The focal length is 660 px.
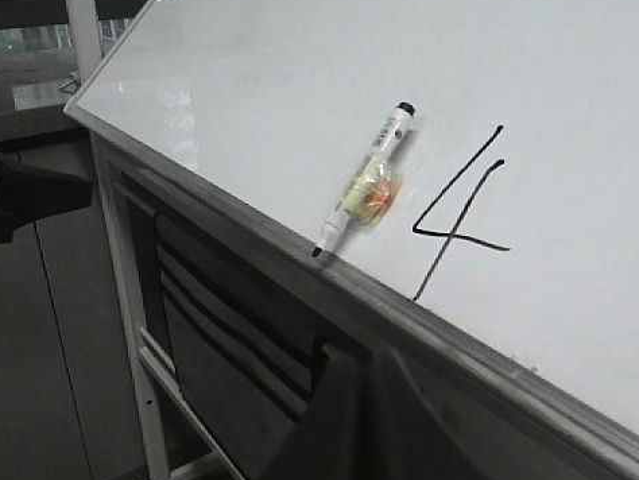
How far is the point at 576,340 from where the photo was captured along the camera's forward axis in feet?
1.110

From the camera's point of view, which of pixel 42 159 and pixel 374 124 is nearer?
pixel 374 124

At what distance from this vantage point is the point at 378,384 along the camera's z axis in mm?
100

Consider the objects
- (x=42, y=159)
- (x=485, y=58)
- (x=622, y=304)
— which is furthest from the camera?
(x=42, y=159)

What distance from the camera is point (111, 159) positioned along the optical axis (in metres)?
0.974

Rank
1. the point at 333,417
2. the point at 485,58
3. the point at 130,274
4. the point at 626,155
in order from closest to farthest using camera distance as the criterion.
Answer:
1. the point at 333,417
2. the point at 626,155
3. the point at 485,58
4. the point at 130,274

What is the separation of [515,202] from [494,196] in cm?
1.7

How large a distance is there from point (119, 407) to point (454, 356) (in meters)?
1.022

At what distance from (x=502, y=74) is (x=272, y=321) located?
1.102ft

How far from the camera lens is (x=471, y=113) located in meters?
0.463

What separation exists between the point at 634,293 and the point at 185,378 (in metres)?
0.776

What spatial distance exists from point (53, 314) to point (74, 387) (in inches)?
5.91

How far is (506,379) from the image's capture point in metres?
0.348

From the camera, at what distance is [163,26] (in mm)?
886

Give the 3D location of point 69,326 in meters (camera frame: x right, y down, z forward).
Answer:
(-0.417, 0.145, 1.148)

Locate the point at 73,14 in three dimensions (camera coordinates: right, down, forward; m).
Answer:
(-0.327, -0.302, 0.906)

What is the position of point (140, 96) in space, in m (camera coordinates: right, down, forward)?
(-0.219, -0.177, 0.828)

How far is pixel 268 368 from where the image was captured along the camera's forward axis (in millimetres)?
706

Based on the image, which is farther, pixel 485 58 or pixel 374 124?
pixel 374 124

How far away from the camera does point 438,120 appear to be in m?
0.482

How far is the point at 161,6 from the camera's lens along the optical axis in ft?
3.032

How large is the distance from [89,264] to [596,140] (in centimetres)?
92.4

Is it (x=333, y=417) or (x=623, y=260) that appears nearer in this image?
(x=333, y=417)
